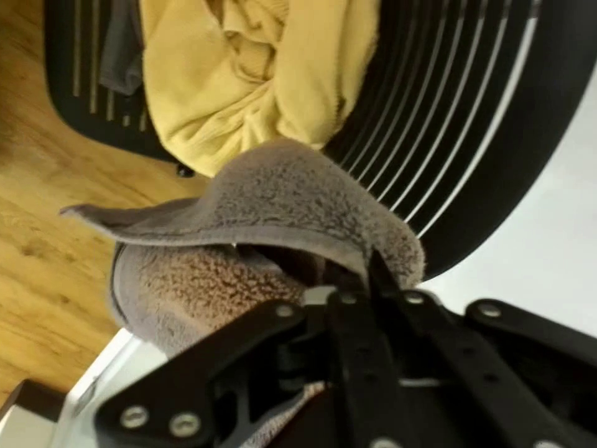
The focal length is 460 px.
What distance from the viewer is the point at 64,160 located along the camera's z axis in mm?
1207

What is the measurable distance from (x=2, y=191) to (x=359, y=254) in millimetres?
1347

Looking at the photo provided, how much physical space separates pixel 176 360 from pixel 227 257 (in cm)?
7.0

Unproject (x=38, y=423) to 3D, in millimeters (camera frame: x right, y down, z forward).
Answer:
(-830, 638, 1416)

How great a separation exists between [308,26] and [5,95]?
3.084 ft

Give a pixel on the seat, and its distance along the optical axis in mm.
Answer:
[63,75], 678 mm

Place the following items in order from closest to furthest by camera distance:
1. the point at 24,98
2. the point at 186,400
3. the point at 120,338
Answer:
the point at 186,400 → the point at 24,98 → the point at 120,338

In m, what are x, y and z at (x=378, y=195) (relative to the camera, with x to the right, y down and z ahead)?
(0.090, -0.032, 0.524)

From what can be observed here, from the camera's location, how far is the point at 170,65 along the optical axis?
0.648 metres

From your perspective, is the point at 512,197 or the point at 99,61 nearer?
the point at 512,197

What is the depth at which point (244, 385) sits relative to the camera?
0.337 ft

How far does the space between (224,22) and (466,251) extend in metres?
0.455

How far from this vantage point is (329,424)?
3.36 inches

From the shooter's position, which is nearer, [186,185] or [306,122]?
[306,122]

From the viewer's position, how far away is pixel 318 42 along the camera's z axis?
0.570 metres

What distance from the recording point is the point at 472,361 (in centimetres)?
9.6

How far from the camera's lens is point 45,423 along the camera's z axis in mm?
1423

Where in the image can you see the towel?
(305,193)

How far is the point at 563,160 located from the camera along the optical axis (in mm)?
499
